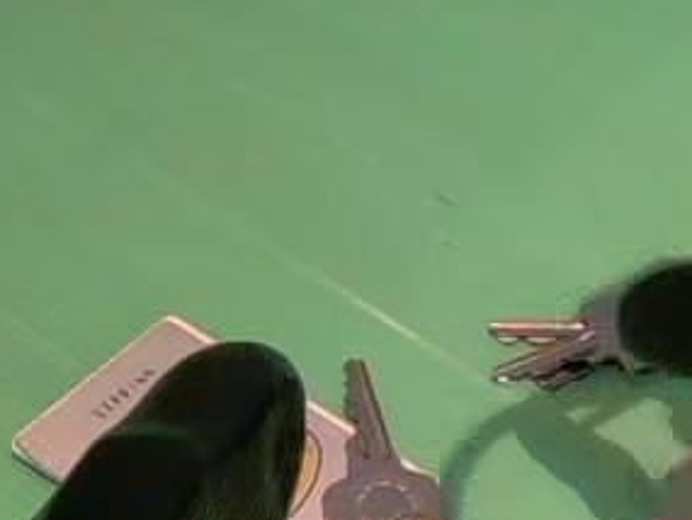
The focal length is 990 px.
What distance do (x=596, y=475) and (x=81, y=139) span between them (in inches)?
7.05

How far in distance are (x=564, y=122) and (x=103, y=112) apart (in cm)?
15.3

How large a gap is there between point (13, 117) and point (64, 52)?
0.036 m

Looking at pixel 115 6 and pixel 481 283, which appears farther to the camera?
pixel 115 6

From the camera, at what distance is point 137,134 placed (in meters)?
0.315

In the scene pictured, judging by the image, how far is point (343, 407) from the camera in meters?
0.257

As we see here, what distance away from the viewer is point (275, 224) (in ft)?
0.969

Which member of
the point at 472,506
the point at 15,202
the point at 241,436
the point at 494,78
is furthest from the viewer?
the point at 494,78

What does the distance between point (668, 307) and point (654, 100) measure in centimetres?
20.0

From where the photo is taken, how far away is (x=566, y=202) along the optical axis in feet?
1.052

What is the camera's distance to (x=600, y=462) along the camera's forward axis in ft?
0.837

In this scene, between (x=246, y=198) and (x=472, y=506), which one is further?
(x=246, y=198)

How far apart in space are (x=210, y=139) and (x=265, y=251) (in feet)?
0.159

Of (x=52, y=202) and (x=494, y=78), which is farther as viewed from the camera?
(x=494, y=78)

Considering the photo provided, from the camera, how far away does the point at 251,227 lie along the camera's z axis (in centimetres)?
29.3

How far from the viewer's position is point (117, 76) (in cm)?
33.4

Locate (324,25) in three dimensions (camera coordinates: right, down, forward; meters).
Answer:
(-0.007, -0.084, 0.367)

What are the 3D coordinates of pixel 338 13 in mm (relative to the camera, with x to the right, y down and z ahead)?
(-1, -90, 373)

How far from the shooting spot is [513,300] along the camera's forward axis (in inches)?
11.36

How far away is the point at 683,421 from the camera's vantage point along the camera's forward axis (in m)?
0.267

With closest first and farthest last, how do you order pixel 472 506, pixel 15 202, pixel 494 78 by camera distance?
pixel 472 506, pixel 15 202, pixel 494 78

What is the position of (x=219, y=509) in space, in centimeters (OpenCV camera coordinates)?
(-0.9, 1.9, 7.7)

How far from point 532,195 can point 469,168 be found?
0.022m
